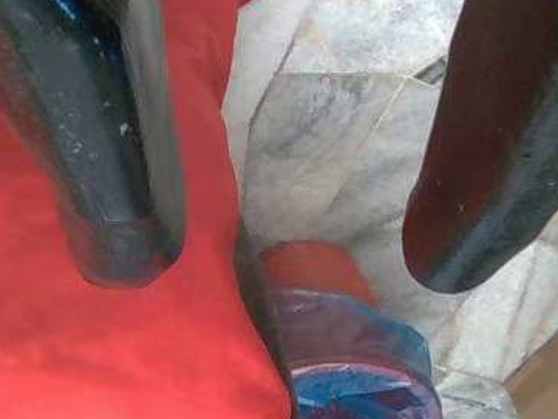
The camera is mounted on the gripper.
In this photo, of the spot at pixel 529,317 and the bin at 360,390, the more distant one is the spot at pixel 529,317.
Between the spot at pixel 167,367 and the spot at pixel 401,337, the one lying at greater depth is the spot at pixel 401,337.
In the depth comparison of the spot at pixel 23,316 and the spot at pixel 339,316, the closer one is the spot at pixel 23,316.
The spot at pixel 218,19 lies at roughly 53 cm from the camera.
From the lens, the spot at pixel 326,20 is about 69 cm away.
